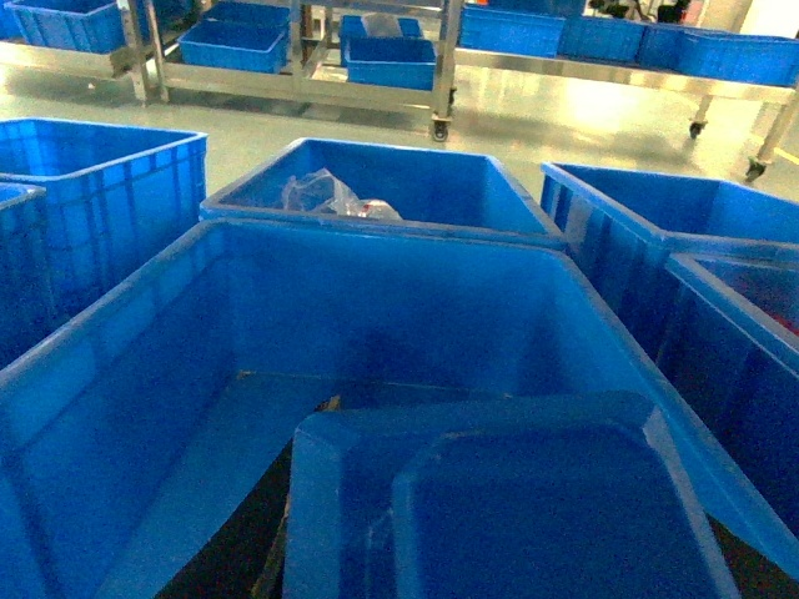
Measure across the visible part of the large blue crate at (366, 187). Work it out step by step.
Actual size ≈ 34.2 cm
Edges: (245, 177), (535, 201)
Size in the image = sqrt((535 - 245)^2 + (201 - 177)^2) = 291 px
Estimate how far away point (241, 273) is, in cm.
46.0
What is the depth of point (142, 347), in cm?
31.9
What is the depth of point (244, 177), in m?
0.572
